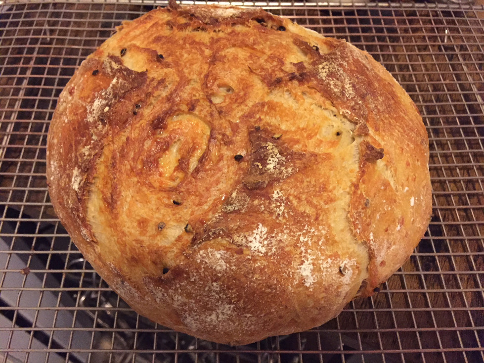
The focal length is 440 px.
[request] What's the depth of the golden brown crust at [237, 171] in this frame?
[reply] 9.7 in
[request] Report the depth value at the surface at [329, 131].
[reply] 10.2 in
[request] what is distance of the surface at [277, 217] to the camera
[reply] 9.4 in
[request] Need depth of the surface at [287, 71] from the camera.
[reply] 10.7 in
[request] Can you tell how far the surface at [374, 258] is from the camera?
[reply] 9.9 in
